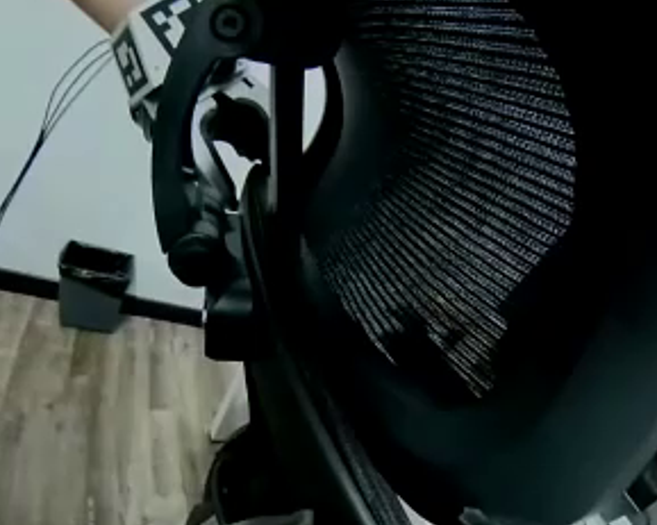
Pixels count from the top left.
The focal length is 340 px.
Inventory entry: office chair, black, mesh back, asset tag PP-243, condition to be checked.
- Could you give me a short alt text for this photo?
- Close view of black mesh furniture above a wood-look floor
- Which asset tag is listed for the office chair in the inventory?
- The office chair is listed under asset tag PP-243.
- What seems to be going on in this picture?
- Someone seems to be handling or moving a piece of equipment with patterned markers on it, close to a dark mesh-backed object.
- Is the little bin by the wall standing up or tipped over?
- Standing upright
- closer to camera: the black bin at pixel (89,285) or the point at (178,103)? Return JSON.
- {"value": "point at (178,103)"}
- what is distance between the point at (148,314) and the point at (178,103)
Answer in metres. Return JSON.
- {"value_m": 1.431}
